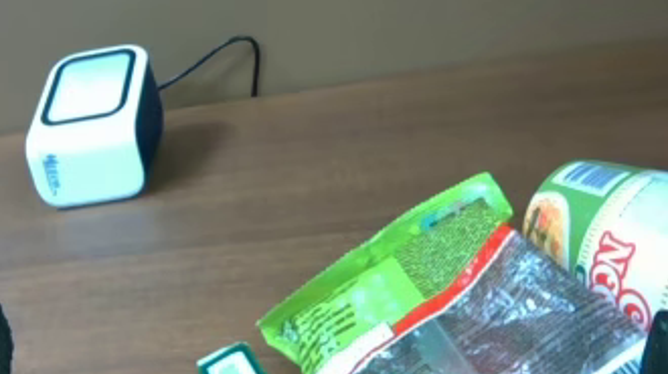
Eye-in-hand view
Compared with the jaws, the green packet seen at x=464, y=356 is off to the right.
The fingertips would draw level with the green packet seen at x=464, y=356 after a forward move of 123 mm.
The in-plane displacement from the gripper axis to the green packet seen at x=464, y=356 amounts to 54 mm to the right and 130 mm down.
